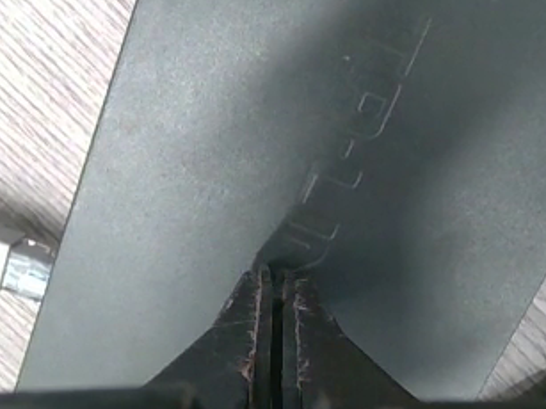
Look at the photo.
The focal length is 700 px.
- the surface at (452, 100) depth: 5.3 inches.
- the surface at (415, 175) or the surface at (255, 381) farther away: The surface at (415, 175).
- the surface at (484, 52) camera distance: 5.2 inches.
